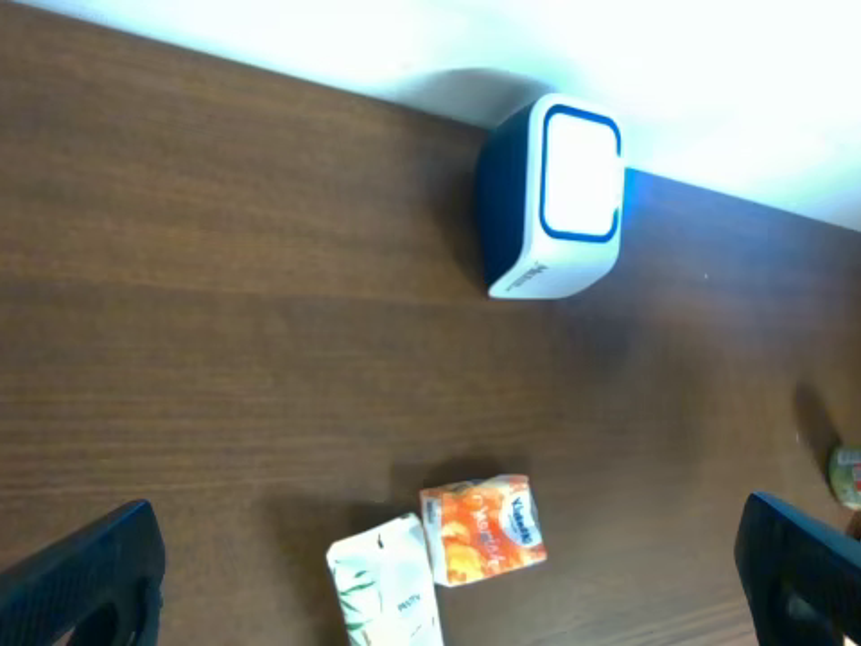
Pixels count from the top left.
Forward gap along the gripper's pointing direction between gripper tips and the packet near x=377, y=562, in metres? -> ~0.143 m
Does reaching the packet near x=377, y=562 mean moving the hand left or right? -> left
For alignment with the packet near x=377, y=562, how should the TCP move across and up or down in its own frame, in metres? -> 0.039 m to the left and 0.169 m down
